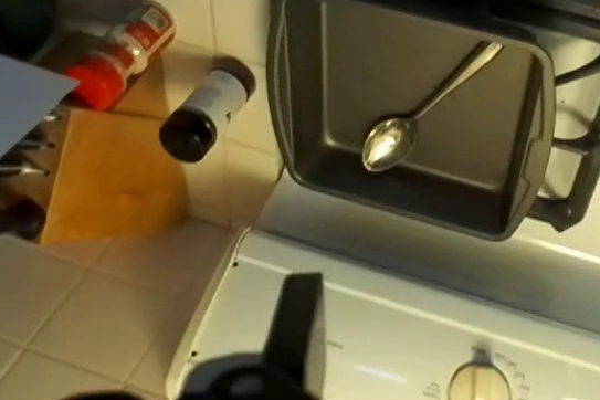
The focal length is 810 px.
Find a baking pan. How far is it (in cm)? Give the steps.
Pixel: (367, 46)
Edges: (270, 74), (550, 142)
Span in the image = sqrt((550 - 270)**2 + (142 - 74)**2) = 288 px
Actual span ~ 24.9 cm
Depth = focal length * actual span / span in the image = 810 * 24.9 / 288 = 70.0 cm
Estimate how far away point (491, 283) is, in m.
0.810
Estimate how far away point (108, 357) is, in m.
0.838
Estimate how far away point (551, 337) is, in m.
0.751
